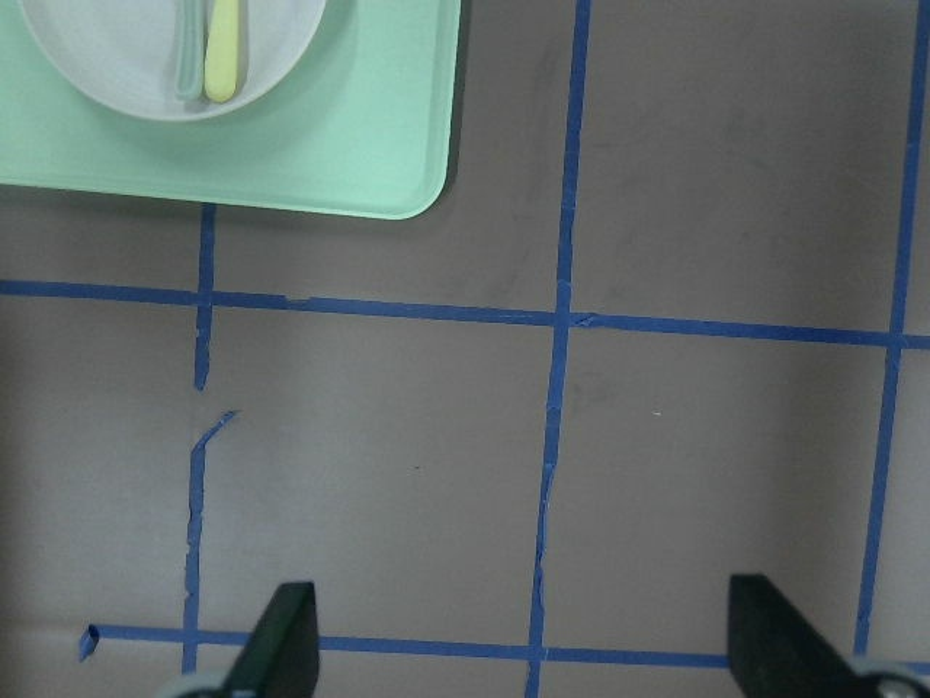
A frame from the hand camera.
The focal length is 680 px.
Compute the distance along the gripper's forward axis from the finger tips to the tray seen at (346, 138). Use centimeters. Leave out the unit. 31.2
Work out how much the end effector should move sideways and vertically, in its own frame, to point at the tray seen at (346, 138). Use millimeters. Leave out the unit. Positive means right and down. -97, -169
